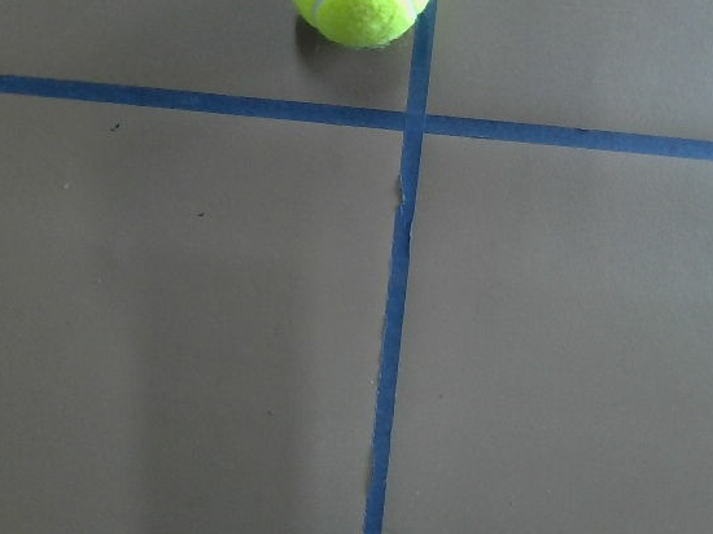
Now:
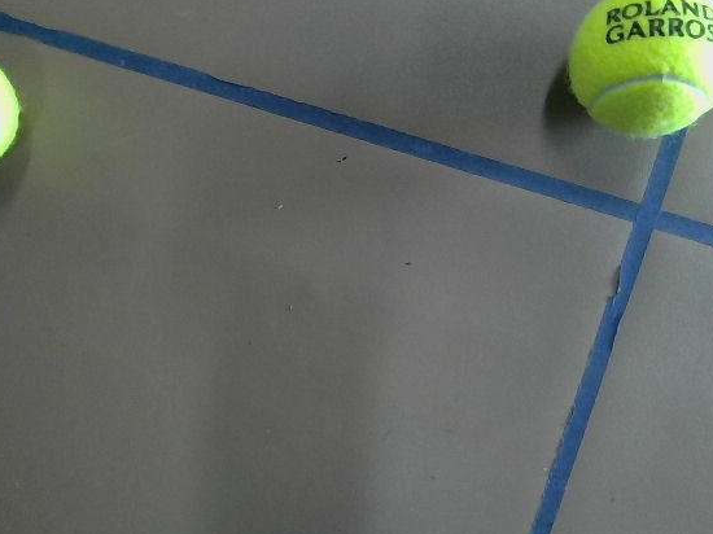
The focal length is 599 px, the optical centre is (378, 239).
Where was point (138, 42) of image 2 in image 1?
out of view
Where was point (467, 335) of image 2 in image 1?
[272, 270]
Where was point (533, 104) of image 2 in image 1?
[285, 37]
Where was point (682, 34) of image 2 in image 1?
out of view
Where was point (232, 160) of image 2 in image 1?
[10, 149]
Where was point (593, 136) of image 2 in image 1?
[345, 58]
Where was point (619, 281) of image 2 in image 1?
[402, 190]
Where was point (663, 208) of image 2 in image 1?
[427, 112]
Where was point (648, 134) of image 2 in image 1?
[374, 41]
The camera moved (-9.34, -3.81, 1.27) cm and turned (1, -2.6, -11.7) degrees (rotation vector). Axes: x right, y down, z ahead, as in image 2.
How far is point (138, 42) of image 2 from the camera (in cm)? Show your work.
Same point in image 1: out of view, so can't triangulate
Estimated depth ≈ 32.2 cm
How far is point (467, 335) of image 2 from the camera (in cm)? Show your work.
Same point in image 1: (272, 270)
Lens distortion: small
With the camera's turn undone = (272, 270) rotated by (-1, 2.6, 11.7) degrees = (294, 261)
Parallax in x = 294 − 467 = -173 px
Pixels from centre = 294 − 378 = -84 px
Depth = (focal length × move right − pixels from centre × move ahead) ÷ parallax = (599 × (-9.34) − (-84) × 1.27) ÷ (-173) = (-5594.66 − (-106.68)) ÷ (-173) = -5487.98 ÷ (-173) = 31.7 cm
